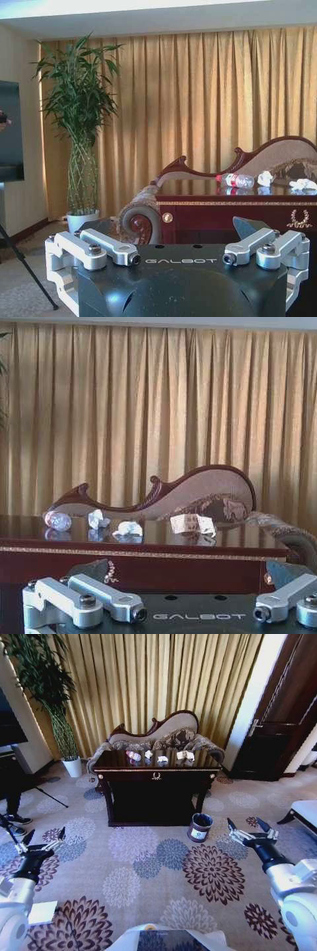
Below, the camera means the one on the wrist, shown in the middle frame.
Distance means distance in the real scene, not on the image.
Between the point at x=174, y=521 and the point at x=107, y=419, the distance is 2.20 m.
Weighing the point at x=290, y=530 against the point at x=115, y=393 for camera distance, the nearer is the point at x=290, y=530.
Of the point at x=174, y=521 and the point at x=40, y=398, the camera is farther from the point at x=40, y=398.
The camera depth at the point at x=235, y=333 is 3.21 m.
The direct distance between the point at x=290, y=530 and the point at x=40, y=398 works out to 2.57 m.
The image puts the point at x=107, y=419 at a depth of 3.26 m.
Measured from the camera, the point at x=200, y=457 is 3.24 m away.
